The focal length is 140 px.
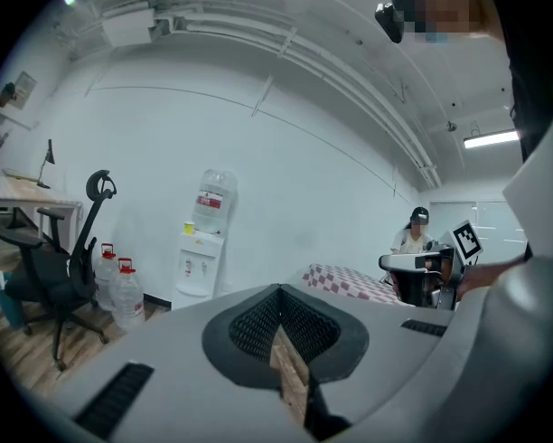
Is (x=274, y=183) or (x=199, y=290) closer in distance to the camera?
(x=199, y=290)

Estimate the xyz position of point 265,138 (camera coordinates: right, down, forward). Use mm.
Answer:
(-113, -818, 1218)

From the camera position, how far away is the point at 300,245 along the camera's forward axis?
1374 millimetres

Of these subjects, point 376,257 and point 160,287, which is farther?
point 376,257

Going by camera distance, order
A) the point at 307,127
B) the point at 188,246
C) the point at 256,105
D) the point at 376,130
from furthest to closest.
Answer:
1. the point at 376,130
2. the point at 307,127
3. the point at 256,105
4. the point at 188,246

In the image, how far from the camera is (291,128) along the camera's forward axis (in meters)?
1.296

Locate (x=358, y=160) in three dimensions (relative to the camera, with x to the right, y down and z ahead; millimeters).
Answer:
(1126, -840, 1613)

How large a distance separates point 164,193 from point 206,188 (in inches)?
19.13

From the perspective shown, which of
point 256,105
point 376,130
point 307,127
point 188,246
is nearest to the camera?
point 188,246

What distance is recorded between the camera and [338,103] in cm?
151.3

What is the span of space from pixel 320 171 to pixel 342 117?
41.05 inches

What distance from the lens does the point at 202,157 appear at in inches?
41.60

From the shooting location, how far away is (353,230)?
1.603 meters

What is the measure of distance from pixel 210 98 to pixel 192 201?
1.070 metres

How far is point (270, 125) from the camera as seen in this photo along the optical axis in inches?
48.28

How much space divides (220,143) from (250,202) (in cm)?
62.6

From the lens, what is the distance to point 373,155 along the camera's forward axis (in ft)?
5.697

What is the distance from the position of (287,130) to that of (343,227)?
1278 millimetres

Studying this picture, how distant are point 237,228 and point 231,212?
15.2 cm

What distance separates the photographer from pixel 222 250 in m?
1.152

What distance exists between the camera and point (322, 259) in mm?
1466

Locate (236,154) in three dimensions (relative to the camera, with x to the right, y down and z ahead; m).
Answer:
(-0.369, -0.618, 1.145)

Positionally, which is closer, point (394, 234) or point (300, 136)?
point (300, 136)
